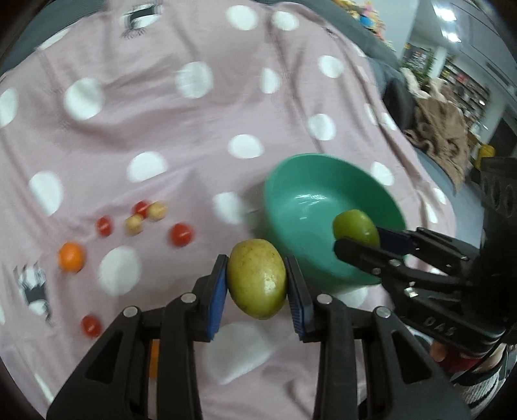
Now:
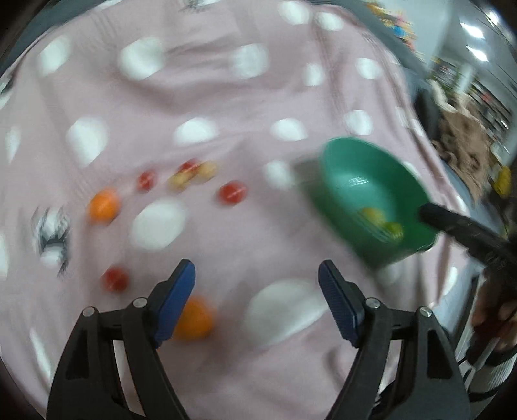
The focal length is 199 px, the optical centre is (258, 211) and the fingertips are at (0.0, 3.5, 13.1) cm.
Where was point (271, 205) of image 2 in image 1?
[221, 242]
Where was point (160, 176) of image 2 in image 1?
[116, 221]
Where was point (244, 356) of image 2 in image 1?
[205, 390]
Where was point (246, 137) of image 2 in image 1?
[197, 164]
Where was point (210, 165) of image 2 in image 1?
[160, 205]
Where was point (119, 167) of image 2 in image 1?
[78, 215]
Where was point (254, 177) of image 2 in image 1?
[204, 212]
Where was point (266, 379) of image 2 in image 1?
[229, 408]
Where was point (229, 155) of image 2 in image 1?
[180, 189]
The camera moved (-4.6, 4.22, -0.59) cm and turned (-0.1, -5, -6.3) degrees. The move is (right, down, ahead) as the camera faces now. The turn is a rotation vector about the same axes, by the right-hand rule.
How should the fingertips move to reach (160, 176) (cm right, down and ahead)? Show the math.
In image 1: (116, 221)
Lens distortion: too large to triangulate
Depth ≈ 27.5 cm
Right of the camera ≈ -15.1 cm
Down from the camera ≈ -5.3 cm
From the fingertips = (right, down, depth) - fingertips = (-15.1, -5.3, 27.5) - (0.0, 3.5, 13.1) = (-15.1, -8.8, 14.4) cm
If I closed now, would that point be between the fingertips? no
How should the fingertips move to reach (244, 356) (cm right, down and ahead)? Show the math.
In image 1: (205, 390)
Lens distortion: too large to triangulate
Depth ≈ 12.8 cm
Right of the camera ≈ -1.2 cm
Down from the camera ≈ 11.6 cm
From the fingertips = (right, down, depth) - fingertips = (-1.2, 11.6, 12.8) - (0.0, 3.5, 13.1) = (-1.2, 8.1, -0.3) cm
If I closed now, would that point be between the fingertips? no
